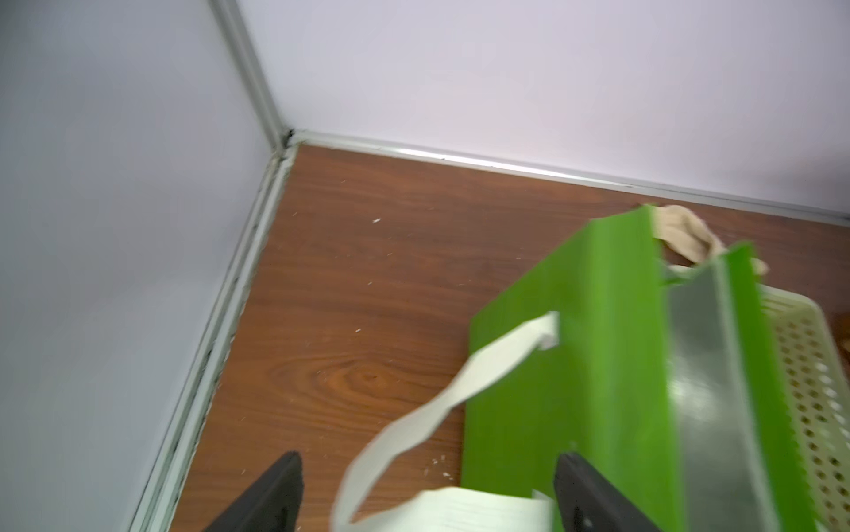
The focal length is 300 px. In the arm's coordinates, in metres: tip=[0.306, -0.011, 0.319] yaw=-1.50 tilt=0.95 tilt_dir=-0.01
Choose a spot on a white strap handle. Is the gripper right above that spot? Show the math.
White strap handle: pixel (460, 383)
Going straight down, the gripper lands at: (396, 453)
Offset right in the image ≈ 0.024 m
Offset up in the image ≈ 0.031 m
Image right, in the arm's axes = (cos(yaw), sin(yaw)) = (cos(-1.50), sin(-1.50)) = (0.071, -0.997)
Image up, in the arm's axes = (-sin(yaw), cos(yaw)) = (0.997, 0.071)
Move = offset right * image right + offset up * image up = 0.024 * (0.071, -0.997) + 0.031 * (0.997, 0.071) = (0.033, -0.022) m
New position = tip + move = (0.306, -0.011) + (0.033, -0.022) = (0.339, -0.033) m
Length of the move = sqrt(0.033^2 + (-0.022)^2) = 0.040 m
Lined up (within 0.02 m)? 0.040 >= 0.02, so no
